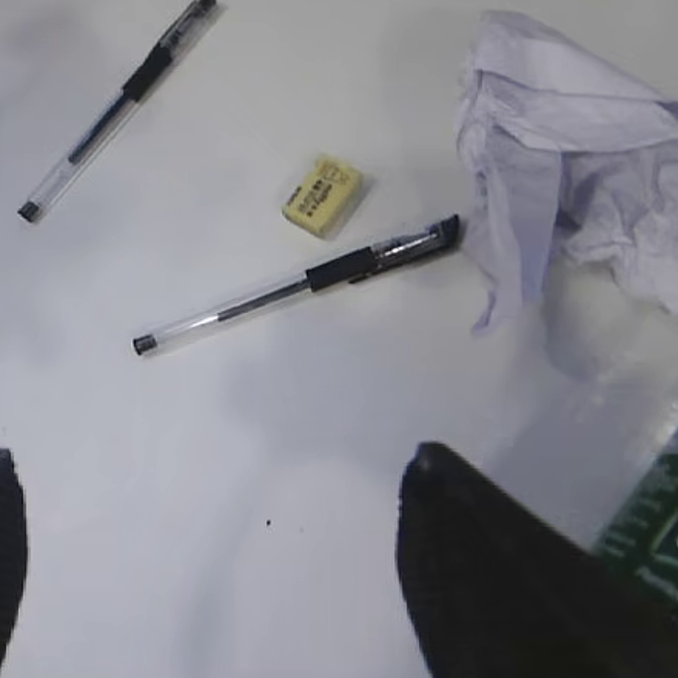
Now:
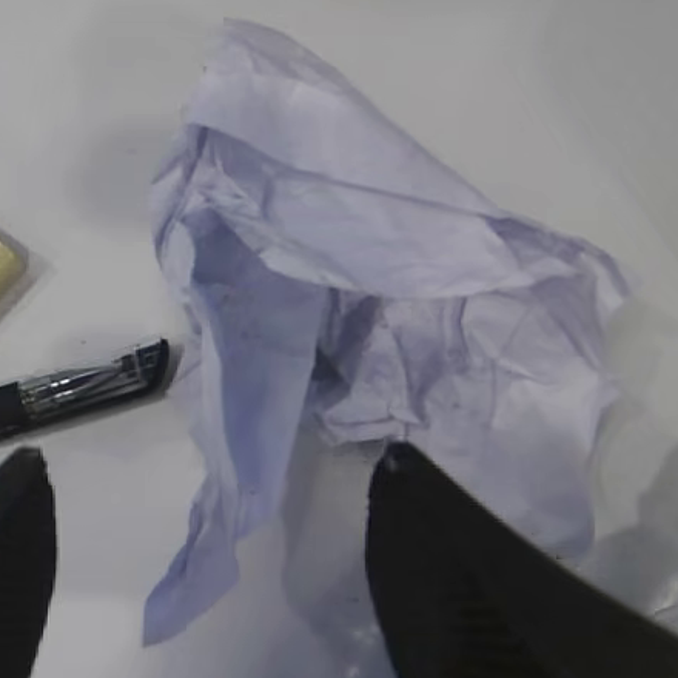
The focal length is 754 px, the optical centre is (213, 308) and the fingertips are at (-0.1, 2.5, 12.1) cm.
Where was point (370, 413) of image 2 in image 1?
[598, 240]
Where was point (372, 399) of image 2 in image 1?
[598, 231]
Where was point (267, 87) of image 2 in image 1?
[517, 45]
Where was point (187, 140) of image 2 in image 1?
[472, 81]
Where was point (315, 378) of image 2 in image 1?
[559, 223]
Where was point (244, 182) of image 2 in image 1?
[507, 101]
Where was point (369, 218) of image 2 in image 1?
[585, 113]
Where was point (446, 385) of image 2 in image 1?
[648, 219]
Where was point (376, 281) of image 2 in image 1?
[594, 143]
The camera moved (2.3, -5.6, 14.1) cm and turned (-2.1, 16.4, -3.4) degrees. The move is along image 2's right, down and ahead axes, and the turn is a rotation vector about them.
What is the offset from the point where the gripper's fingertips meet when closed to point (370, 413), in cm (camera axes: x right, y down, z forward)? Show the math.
In image 1: (598, 240)
Lens distortion: small
With the camera's turn undone = (598, 240) rotated by (2.1, -16.4, 3.4) degrees = (359, 234)
Shift in y = 234 − 413 = -179 px
Pixels from centre = 234 − 308 = -74 px
Depth = (focal length × move down − pixels from centre × move ahead) ÷ shift = (754 × (-5.6) − (-74) × 14.1) ÷ (-179) = (-4222.4 − (-1043.4)) ÷ (-179) = -3179 ÷ (-179) = 17.8 cm
Right of the camera = (x − centre x) × depth ÷ focal length = (370 − 213) × 17.8 ÷ 754 = 3.7 cm
Down from the camera = (y − centre y) × depth ÷ focal length = (413 − 308) × 17.8 ÷ 754 = 2.5 cm
From the fingertips = (right, down, depth) − fingertips = (3.7, 2.5, 17.8) − (-0.1, 2.5, 12.1) = (3.8, 0.0, 5.7) cm
Would the fingertips close on that exact spot? no
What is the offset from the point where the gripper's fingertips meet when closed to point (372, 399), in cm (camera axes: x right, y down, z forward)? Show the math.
In image 1: (598, 231)
Lens distortion: small
With the camera's turn undone = (598, 231) rotated by (2.1, -16.4, 3.4) degrees = (360, 226)
Shift in y = 226 − 399 = -173 px
Pixels from centre = 226 − 308 = -82 px
Depth = (focal length × move down − pixels from centre × move ahead) ÷ shift = (754 × (-5.6) − (-82) × 14.1) ÷ (-173) = (-4222.4 − (-1156.2)) ÷ (-173) = -3066.2 ÷ (-173) = 17.7 cm
Right of the camera = (x − centre x) × depth ÷ focal length = (372 − 213) × 17.7 ÷ 754 = 3.7 cm
Down from the camera = (y − centre y) × depth ÷ focal length = (399 − 308) × 17.7 ÷ 754 = 2.1 cm
From the fingertips = (right, down, depth) − fingertips = (3.7, 2.1, 17.7) − (-0.1, 2.5, 12.1) = (3.8, -0.4, 5.6) cm
Would the fingertips close on that exact spot? no
